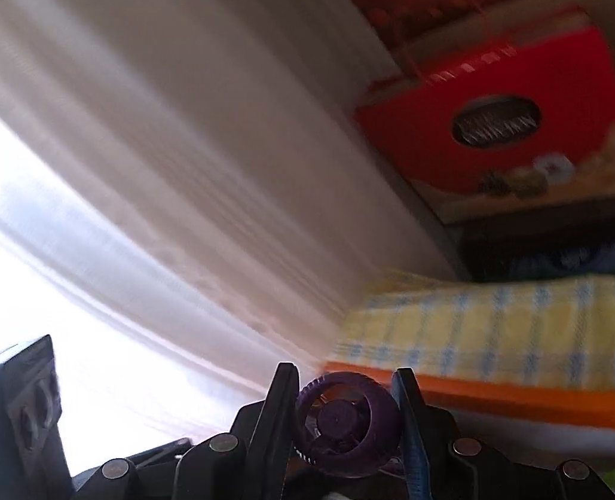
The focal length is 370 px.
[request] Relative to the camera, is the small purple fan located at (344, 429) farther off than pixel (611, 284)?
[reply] Nope
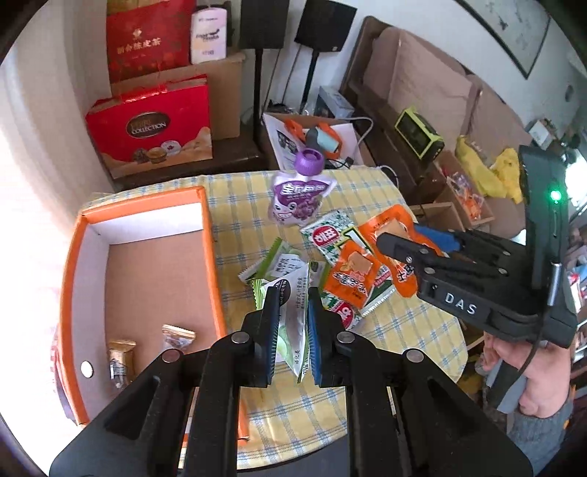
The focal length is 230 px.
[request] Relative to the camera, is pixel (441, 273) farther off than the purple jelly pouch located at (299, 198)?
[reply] Nope
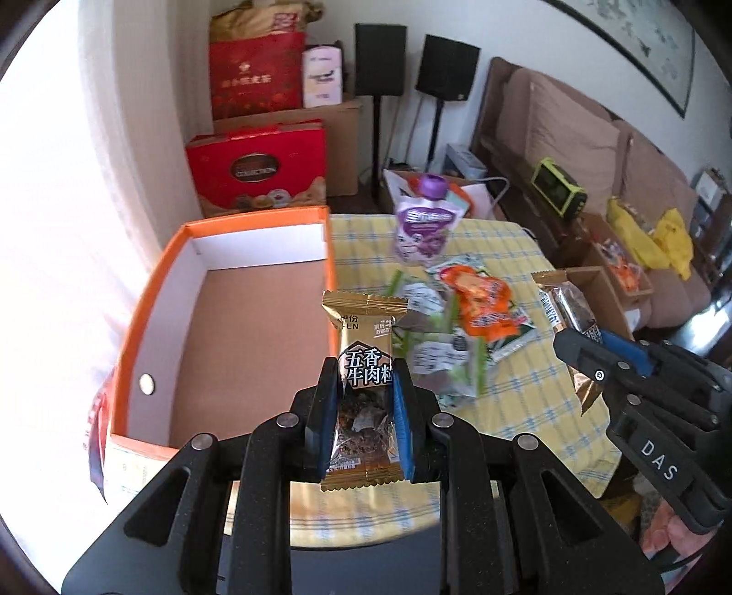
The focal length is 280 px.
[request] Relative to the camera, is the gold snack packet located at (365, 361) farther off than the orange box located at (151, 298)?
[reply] Nope
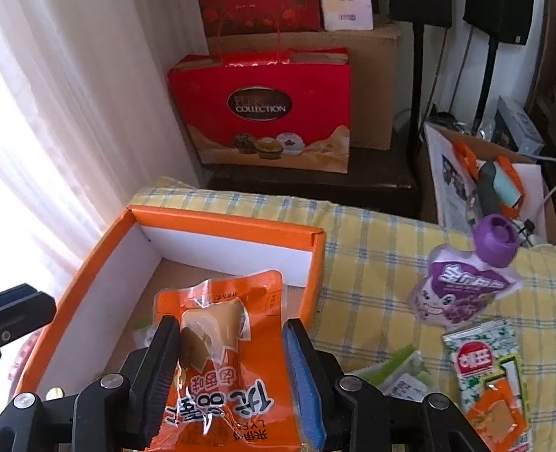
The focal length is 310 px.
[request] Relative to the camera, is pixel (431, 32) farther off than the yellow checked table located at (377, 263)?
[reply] Yep
